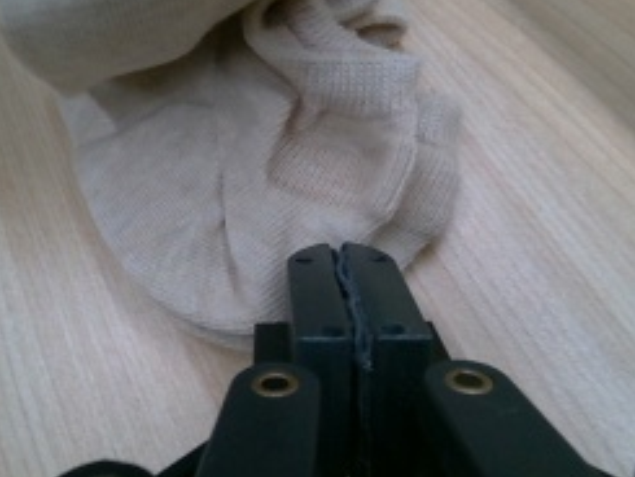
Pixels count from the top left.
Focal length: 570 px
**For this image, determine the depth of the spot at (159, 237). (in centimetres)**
10.7 cm.

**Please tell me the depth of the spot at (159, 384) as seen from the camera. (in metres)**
0.109 m.

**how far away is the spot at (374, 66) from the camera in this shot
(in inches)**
4.4 in.

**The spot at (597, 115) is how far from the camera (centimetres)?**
13.2 cm.

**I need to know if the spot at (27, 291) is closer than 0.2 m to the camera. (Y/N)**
Y.

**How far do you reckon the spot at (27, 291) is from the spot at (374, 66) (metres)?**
0.087 m.

